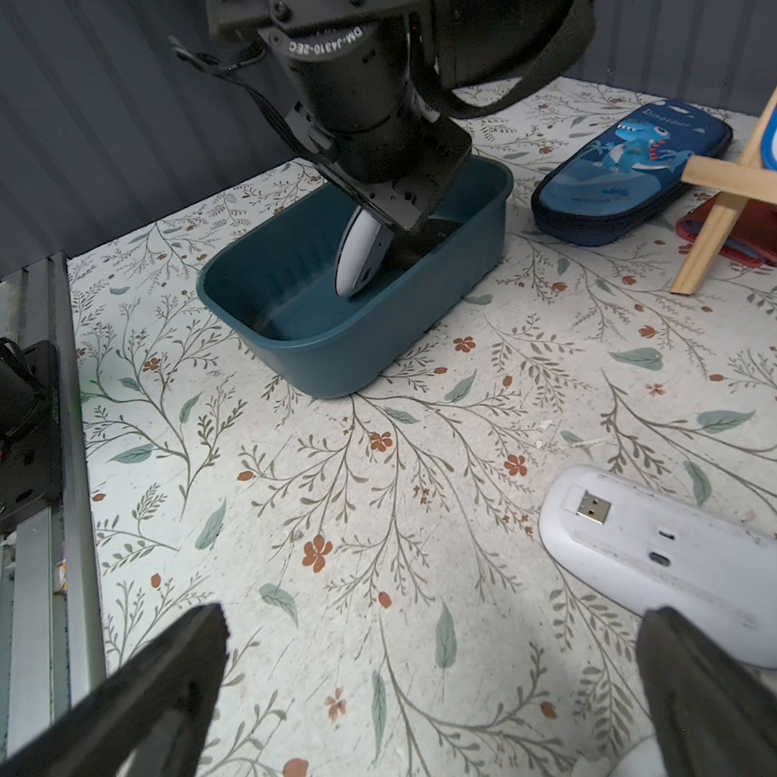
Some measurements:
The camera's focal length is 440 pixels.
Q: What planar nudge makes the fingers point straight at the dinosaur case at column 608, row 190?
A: Right by 14.0 cm, then up by 5.9 cm.
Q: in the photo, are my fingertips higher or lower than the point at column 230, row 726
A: Higher.
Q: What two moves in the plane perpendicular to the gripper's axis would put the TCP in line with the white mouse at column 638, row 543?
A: Right by 8.9 cm, then down by 5.9 cm.
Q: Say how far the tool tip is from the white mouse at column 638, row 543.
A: 13.5 cm.
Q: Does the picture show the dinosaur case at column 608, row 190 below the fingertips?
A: No.
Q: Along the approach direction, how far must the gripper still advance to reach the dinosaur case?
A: 33.0 cm.
